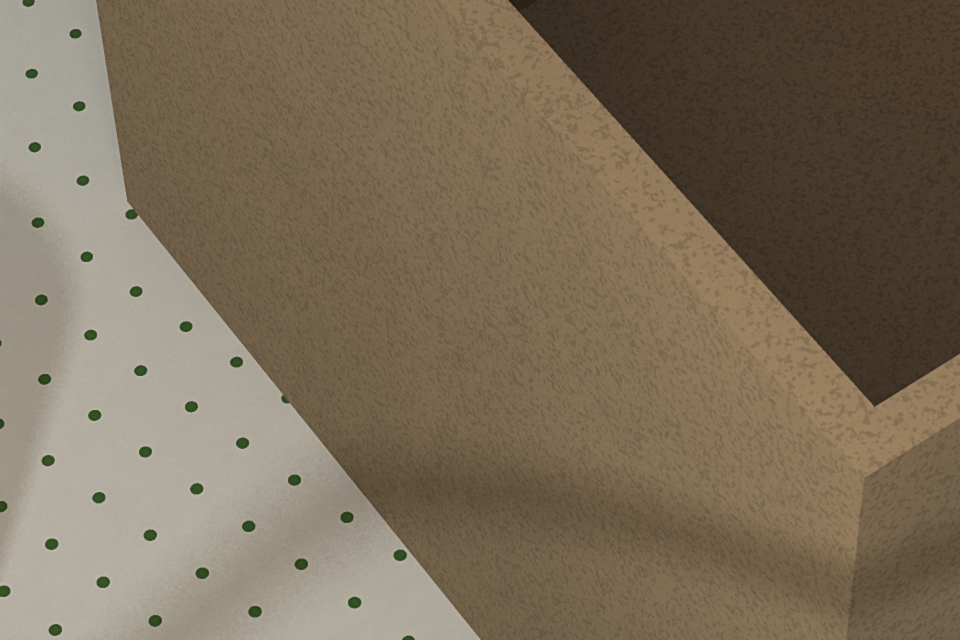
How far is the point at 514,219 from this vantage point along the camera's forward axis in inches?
29.45

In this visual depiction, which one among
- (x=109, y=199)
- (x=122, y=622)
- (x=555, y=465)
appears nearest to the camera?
(x=555, y=465)

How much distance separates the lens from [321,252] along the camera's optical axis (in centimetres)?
85.9

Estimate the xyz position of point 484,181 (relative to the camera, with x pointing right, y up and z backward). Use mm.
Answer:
(1, 25, -751)

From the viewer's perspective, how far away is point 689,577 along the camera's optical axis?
765mm

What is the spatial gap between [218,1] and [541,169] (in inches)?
5.21

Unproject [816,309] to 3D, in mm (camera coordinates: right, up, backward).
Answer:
(77, 2, -947)

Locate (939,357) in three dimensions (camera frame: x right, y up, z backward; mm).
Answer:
(104, -9, -939)

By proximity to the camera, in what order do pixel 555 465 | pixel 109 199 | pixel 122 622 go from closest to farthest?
pixel 555 465
pixel 122 622
pixel 109 199

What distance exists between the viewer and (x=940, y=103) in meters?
0.98

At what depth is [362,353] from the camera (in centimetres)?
87.1

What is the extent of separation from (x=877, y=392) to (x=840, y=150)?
68 millimetres

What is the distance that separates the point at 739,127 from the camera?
97.6 cm

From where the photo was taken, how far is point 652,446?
0.75 m

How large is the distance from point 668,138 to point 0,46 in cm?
16.3

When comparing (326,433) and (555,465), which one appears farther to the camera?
(326,433)

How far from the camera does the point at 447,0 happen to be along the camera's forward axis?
0.72 metres

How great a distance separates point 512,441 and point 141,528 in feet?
0.45

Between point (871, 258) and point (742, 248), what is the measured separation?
3.0cm

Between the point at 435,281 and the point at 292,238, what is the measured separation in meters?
0.07

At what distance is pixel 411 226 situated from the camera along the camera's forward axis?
80.0cm

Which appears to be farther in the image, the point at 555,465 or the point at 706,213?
the point at 706,213
